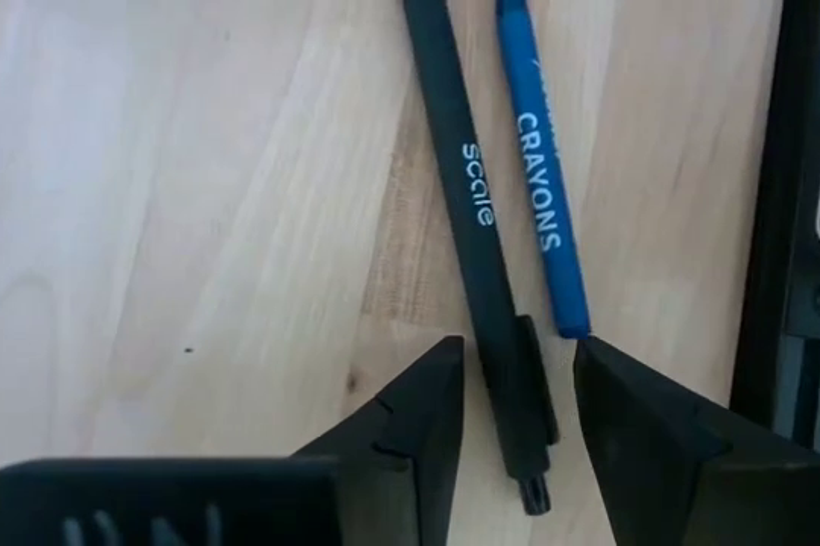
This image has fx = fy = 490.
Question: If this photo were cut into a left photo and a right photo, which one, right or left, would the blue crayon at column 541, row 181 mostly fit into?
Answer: Right

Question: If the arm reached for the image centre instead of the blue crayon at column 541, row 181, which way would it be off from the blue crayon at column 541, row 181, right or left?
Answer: Left

